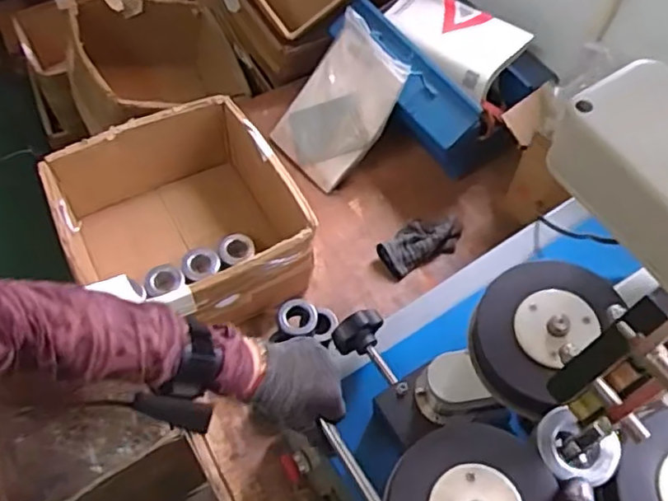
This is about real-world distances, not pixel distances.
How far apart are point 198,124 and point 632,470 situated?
0.79 m

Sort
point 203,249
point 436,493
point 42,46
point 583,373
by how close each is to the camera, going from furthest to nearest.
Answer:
1. point 42,46
2. point 203,249
3. point 436,493
4. point 583,373

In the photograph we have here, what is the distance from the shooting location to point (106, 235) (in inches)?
40.53

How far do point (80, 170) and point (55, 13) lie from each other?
80.9 centimetres

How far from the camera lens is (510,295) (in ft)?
1.80

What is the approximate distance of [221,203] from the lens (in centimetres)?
108.0

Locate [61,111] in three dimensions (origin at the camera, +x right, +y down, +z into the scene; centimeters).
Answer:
(-63.3, -32.2, 142.9)

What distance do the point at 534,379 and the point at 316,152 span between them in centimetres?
71.6

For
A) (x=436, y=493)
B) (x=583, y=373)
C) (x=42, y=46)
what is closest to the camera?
(x=583, y=373)

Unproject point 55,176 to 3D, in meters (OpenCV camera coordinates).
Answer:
(-0.415, -0.110, 0.918)

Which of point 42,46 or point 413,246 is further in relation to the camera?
point 42,46

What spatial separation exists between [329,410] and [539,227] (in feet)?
1.33

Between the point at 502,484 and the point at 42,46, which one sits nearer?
the point at 502,484

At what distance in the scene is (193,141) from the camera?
3.380 ft

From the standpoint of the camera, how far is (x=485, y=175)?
1.20 meters

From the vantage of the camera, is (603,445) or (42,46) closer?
(603,445)

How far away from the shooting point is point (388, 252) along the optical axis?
1.03 m

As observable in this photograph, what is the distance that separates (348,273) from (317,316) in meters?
0.13

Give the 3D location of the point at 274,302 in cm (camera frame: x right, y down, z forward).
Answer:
(-9.6, 8.5, 99.6)

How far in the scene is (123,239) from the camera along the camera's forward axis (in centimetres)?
102.9

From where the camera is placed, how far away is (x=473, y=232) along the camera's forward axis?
113.2 cm

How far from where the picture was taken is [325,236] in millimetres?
1067

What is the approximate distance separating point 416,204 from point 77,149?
0.58 metres
